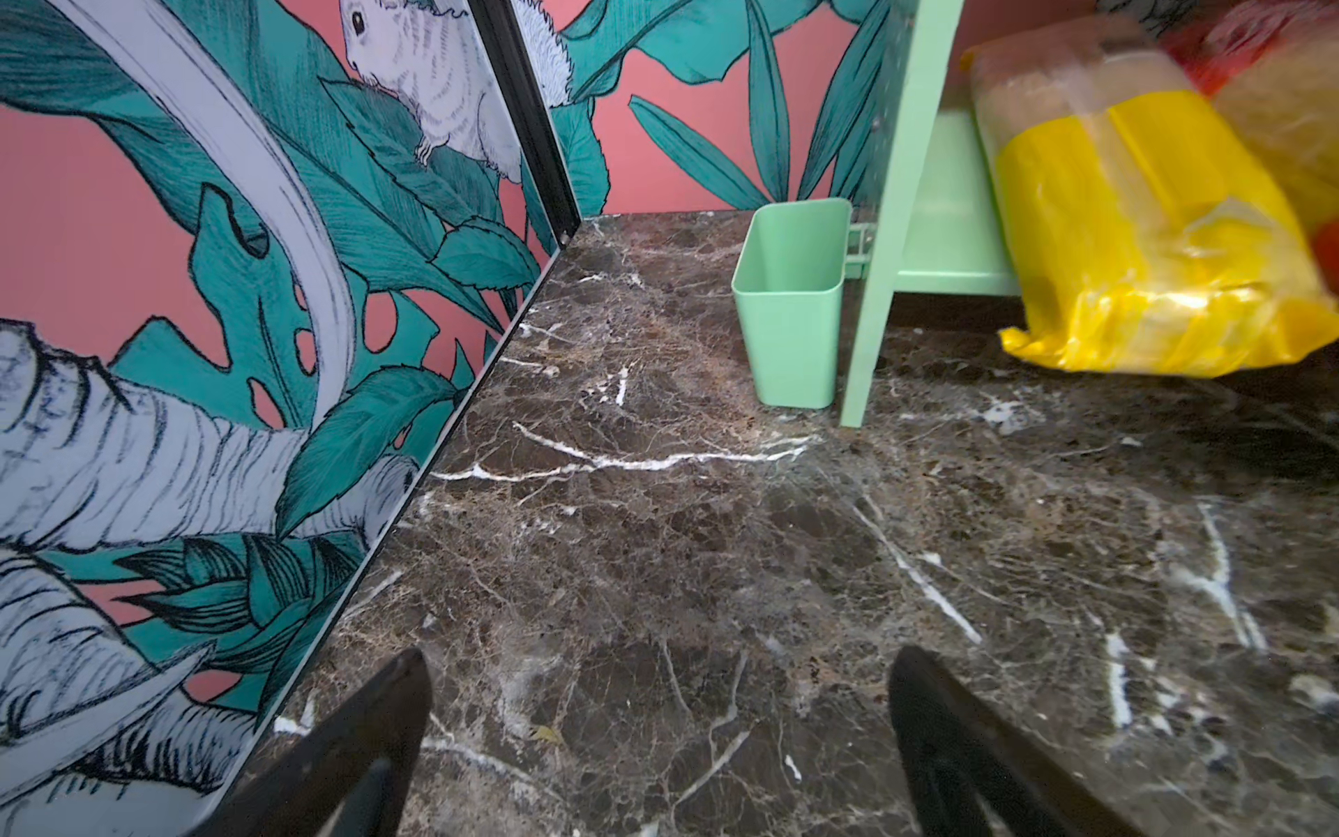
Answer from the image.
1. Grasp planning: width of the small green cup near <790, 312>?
~5.8 centimetres.
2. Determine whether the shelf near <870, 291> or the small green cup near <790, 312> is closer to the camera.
The shelf.
